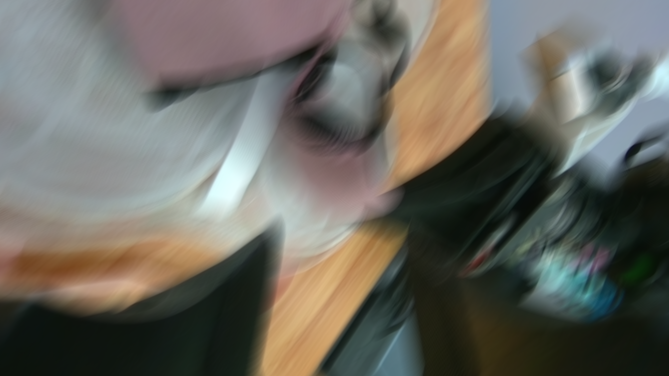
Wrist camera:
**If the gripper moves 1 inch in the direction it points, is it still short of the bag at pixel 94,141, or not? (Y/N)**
Y

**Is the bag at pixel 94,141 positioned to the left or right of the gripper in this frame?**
left

